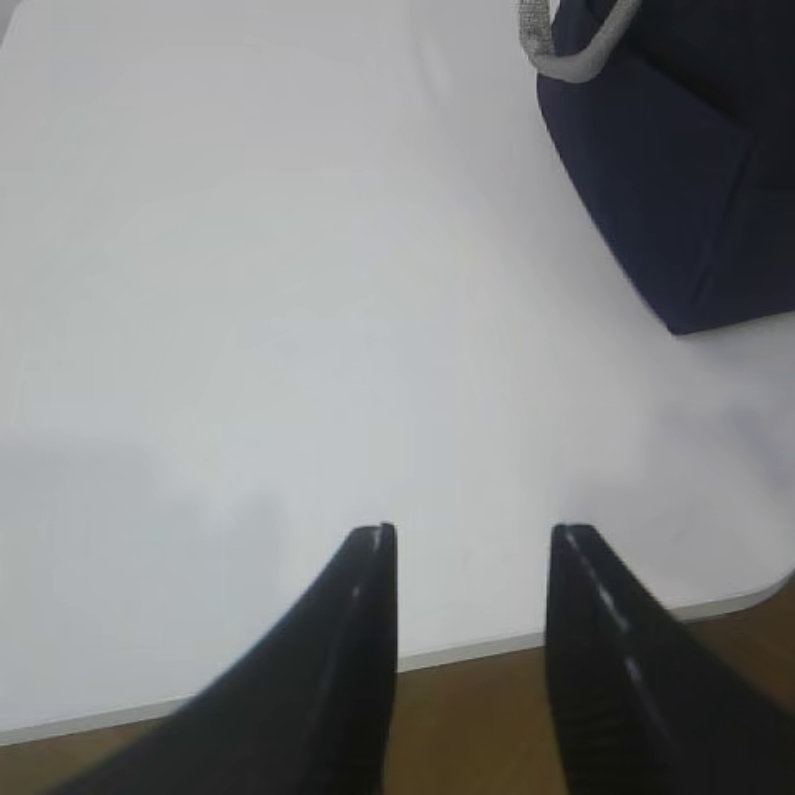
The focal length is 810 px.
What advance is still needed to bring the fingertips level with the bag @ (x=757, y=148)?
about 24.0cm

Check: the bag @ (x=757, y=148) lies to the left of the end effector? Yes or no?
no

